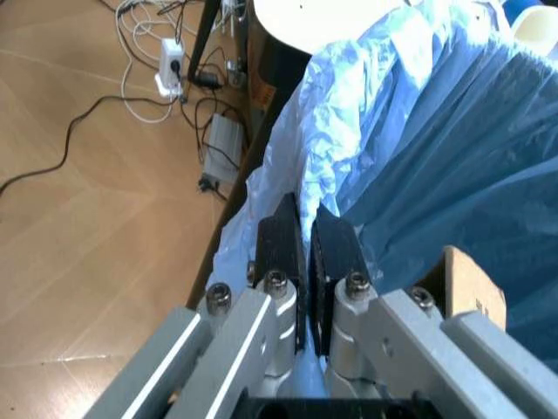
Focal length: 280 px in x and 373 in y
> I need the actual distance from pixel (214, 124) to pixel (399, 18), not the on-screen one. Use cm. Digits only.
105.3
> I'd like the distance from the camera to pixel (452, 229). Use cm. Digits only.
23.1
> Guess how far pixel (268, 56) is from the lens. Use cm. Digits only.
26.6
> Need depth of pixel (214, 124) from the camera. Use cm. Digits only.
114.1
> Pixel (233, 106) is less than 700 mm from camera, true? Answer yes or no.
no
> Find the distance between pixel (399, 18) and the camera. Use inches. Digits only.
6.1
